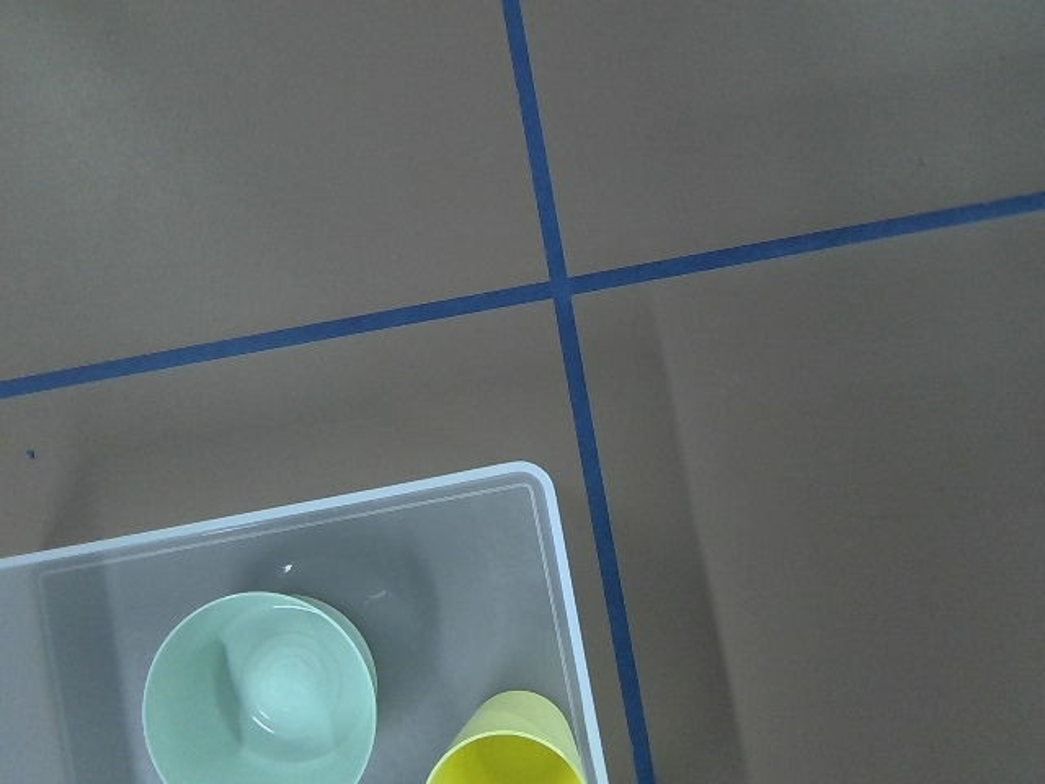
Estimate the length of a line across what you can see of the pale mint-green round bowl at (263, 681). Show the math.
True span ≈ 12.0 cm
Edge pixels: (146, 688), (374, 688)
Apparent span = 374 − 146 = 228 px
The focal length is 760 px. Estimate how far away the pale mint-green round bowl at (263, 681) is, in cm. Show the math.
Distance = focal length × true span ÷ apparent span = 760 × 12.0 ÷ 228 = 40.0 cm
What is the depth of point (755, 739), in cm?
41.1
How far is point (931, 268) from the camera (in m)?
0.414
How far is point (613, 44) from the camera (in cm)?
42.9
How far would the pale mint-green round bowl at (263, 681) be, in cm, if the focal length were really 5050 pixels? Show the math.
Distance = focal length × true span ÷ apparent span = 5050 × 12.0 ÷ 228 = 265.8 cm
